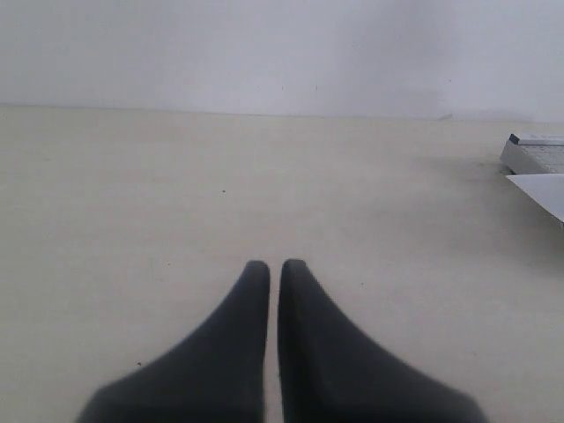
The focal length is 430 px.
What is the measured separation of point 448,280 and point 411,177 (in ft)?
0.597

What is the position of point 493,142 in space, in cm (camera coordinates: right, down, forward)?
(31.9, -7.5, 65.6)

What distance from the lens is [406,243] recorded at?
1.420ft

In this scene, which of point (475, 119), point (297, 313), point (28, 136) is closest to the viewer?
point (297, 313)

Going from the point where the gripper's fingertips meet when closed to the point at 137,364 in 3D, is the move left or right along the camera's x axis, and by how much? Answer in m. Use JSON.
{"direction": "left", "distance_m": 0.099}

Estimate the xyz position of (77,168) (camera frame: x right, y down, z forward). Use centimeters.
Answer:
(-23.3, -2.7, 50.3)

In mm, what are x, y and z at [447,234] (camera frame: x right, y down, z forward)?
(173, 44, 451)

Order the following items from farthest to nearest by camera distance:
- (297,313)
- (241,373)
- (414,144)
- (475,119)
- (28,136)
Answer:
(475,119)
(414,144)
(28,136)
(297,313)
(241,373)

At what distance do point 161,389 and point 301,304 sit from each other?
38 millimetres

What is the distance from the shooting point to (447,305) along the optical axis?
1.205 feet

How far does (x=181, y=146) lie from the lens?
566 millimetres

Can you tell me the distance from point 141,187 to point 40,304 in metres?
0.173

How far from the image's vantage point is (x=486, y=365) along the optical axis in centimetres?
32.1

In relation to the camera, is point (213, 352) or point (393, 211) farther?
point (393, 211)

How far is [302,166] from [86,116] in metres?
0.318

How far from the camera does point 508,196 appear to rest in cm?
52.5

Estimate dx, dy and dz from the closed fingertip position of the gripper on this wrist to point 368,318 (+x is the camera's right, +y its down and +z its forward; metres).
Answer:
(0.069, 0.069, 0.229)

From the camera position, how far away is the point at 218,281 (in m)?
0.368

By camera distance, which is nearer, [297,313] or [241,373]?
[241,373]

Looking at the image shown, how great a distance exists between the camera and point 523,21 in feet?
2.076

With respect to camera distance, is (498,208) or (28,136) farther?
(28,136)

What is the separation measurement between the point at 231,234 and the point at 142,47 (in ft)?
1.051

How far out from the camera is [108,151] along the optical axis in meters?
0.541

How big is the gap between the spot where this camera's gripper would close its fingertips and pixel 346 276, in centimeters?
27.6

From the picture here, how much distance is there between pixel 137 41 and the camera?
582 mm

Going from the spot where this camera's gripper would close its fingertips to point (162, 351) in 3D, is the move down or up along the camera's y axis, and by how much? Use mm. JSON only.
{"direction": "down", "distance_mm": 80}

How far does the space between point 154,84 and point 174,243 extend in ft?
1.003
